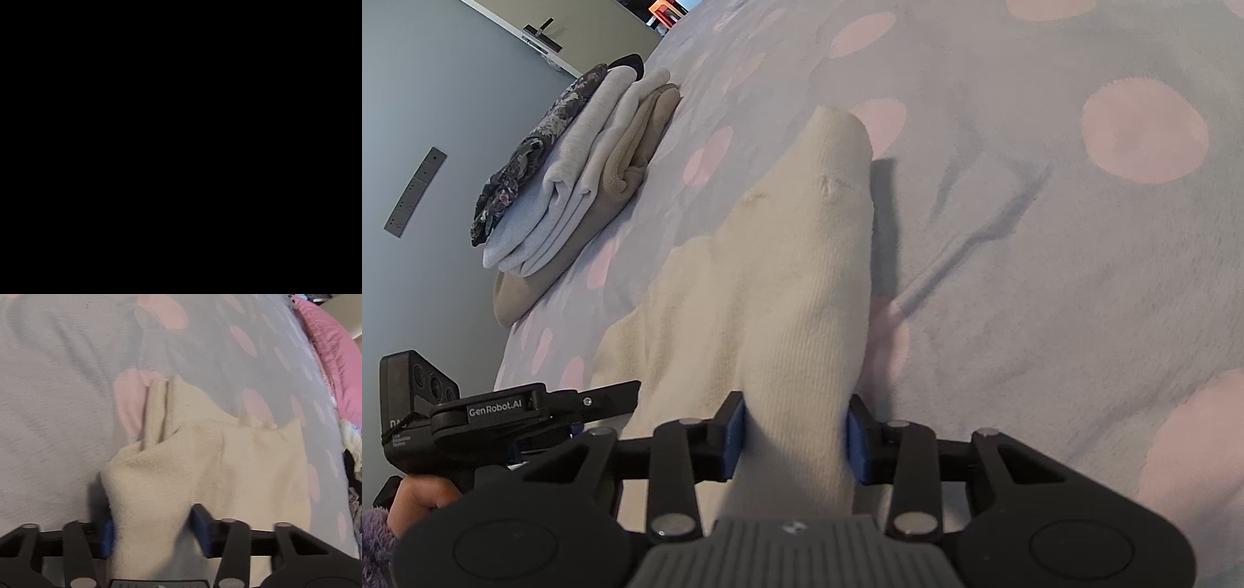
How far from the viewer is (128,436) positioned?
0.578 ft

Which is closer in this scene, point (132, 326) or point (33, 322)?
point (33, 322)

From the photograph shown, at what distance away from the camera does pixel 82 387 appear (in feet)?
0.540

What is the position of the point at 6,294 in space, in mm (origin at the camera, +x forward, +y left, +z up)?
(142, 138, 124)

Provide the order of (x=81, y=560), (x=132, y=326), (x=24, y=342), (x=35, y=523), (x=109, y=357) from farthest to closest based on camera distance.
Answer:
(x=132, y=326)
(x=109, y=357)
(x=24, y=342)
(x=35, y=523)
(x=81, y=560)

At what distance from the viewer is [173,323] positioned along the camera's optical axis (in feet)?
0.902

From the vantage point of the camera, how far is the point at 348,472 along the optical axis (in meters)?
0.610

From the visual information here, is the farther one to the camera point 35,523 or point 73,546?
point 35,523

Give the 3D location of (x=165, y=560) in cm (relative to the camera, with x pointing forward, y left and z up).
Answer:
(12.6, 0.8, -6.5)

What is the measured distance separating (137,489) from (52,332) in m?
0.138

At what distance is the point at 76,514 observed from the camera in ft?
0.435

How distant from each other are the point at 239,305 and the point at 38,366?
0.493 metres

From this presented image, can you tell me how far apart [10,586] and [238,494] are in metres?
0.161

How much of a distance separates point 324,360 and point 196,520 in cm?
111.2

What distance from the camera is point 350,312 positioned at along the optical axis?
4.145 ft

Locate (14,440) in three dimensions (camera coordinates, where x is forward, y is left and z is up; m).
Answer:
(0.122, 0.096, 0.001)

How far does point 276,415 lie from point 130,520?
0.316 m

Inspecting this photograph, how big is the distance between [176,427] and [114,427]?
49 mm

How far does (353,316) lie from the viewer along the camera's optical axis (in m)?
1.233

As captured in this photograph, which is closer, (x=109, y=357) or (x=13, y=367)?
(x=13, y=367)

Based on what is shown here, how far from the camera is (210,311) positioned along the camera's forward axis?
365 mm

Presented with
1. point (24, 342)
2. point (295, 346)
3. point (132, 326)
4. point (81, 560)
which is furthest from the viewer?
point (295, 346)

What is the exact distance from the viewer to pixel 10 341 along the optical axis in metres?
0.136
